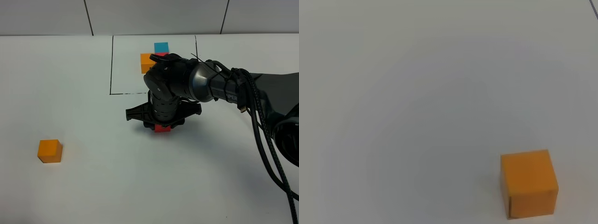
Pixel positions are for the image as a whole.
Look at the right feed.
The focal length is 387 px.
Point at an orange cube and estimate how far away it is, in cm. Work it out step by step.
Position in the image: (529, 185)
Edge pixels: (525, 152), (533, 216)
Size in pixels = √((533 - 525)² + (216 - 152)²) = 64 px
Actual size ≈ 5.9 cm
Depth = focal length × actual size / size in pixels = 387 × 5.9 / 64 = 35.7 cm
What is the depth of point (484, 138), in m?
0.411
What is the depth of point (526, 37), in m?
0.500
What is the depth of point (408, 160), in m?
0.399
